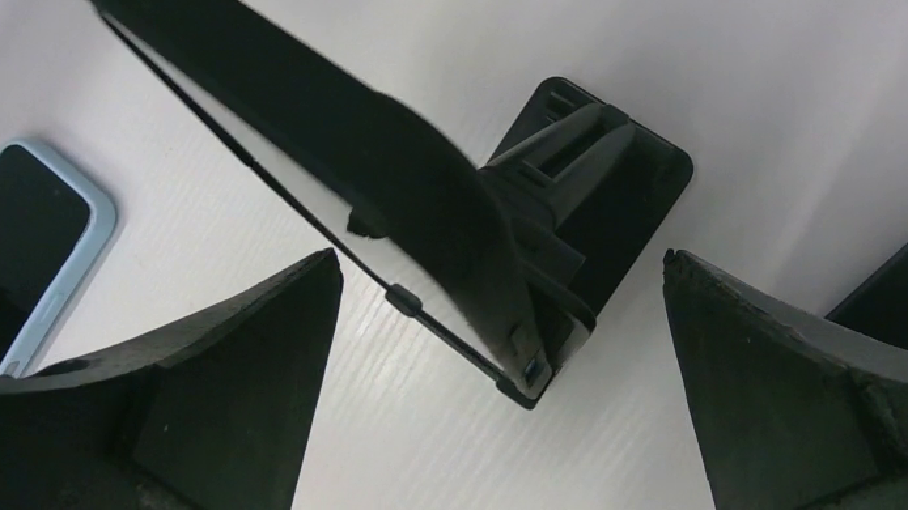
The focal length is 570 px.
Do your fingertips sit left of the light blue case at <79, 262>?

no

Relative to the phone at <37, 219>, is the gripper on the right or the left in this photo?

right

